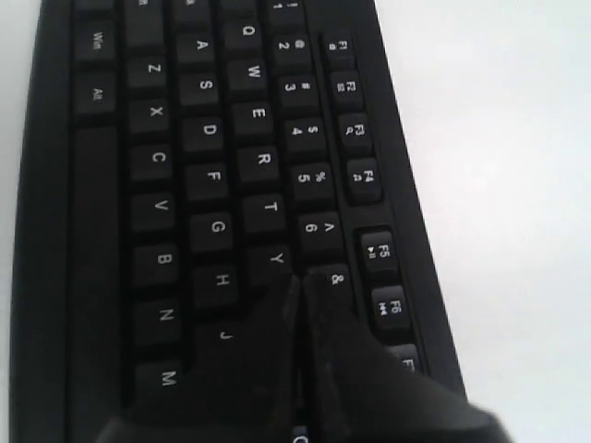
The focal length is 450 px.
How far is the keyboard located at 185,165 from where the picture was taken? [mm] 167
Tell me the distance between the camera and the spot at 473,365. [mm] 170
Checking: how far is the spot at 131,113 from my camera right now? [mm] 170
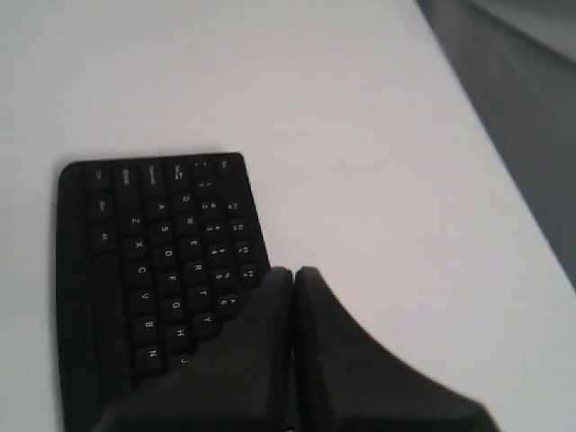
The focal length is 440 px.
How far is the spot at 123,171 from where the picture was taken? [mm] 338
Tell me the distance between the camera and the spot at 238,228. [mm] 346
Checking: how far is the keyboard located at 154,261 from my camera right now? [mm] 315
